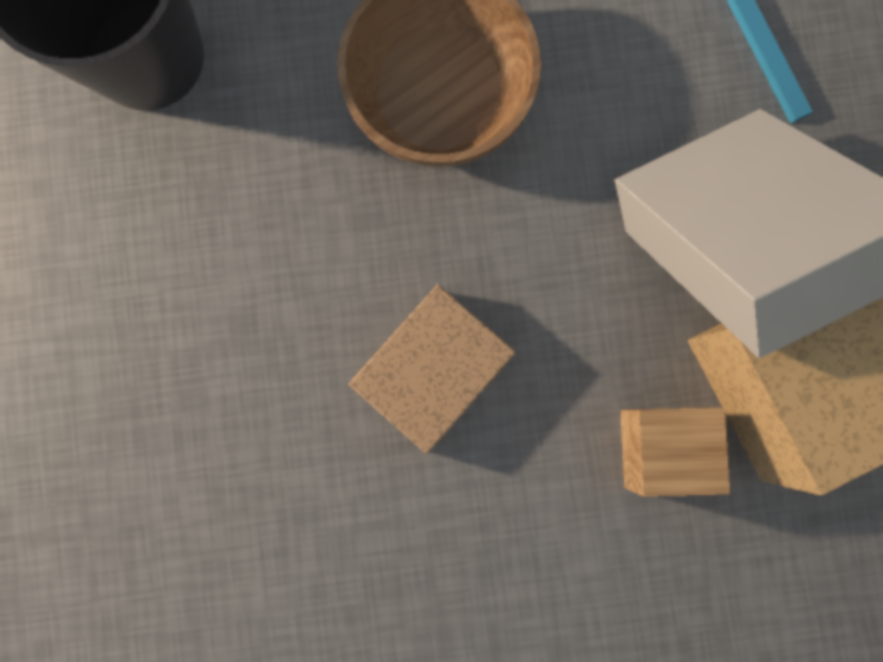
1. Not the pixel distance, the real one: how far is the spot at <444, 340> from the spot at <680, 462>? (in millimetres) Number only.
115
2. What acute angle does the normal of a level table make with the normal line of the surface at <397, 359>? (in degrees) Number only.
0
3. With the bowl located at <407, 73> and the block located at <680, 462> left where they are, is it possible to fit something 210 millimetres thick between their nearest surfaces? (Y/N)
N.
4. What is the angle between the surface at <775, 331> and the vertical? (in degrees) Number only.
45
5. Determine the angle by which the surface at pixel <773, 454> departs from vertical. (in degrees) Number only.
0
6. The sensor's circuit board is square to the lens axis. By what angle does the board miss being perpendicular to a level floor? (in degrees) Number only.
85
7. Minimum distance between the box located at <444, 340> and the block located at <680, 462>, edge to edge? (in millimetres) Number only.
57
